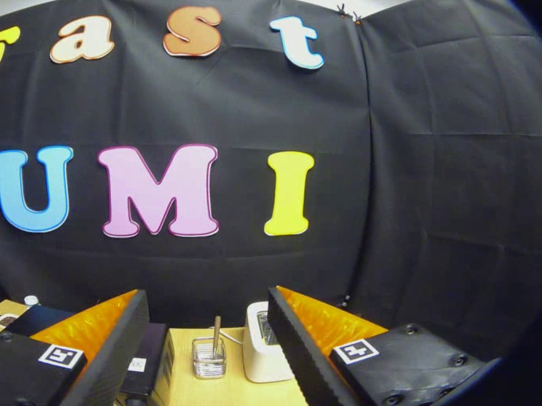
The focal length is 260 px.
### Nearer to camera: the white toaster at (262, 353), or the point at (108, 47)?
the white toaster at (262, 353)

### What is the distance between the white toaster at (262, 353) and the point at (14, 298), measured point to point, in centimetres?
approximately 98.6 cm

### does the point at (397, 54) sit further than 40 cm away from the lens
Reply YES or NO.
YES

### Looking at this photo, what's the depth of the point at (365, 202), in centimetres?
approximately 96.4 cm

